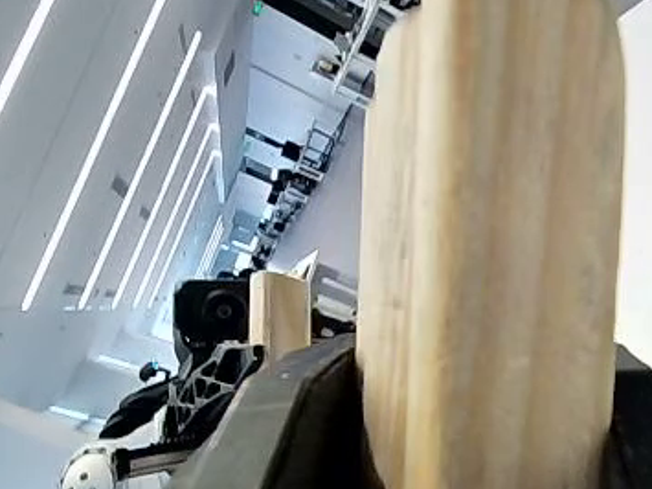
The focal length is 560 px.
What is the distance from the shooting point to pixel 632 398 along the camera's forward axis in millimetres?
61

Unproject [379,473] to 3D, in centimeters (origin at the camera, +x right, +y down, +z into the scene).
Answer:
(0.6, 2.7, 6.3)

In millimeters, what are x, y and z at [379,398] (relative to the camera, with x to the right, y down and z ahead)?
(6, 18, 65)

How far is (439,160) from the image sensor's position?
6.4cm

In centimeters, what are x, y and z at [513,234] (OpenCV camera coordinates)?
(2.1, -0.1, 6.1)

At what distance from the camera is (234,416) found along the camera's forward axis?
0.069 meters

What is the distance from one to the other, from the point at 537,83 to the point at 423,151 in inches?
0.61

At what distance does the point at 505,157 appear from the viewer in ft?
0.204

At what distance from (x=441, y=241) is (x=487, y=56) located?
2.2 centimetres

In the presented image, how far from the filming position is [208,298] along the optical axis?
0.314 meters

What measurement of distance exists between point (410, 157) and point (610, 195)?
0.079 feet

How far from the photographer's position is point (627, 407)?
2.36 inches

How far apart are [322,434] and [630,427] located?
37 millimetres

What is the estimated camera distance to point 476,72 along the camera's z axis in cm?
6.4

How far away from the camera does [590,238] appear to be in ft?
0.199

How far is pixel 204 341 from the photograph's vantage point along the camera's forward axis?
1.010 feet
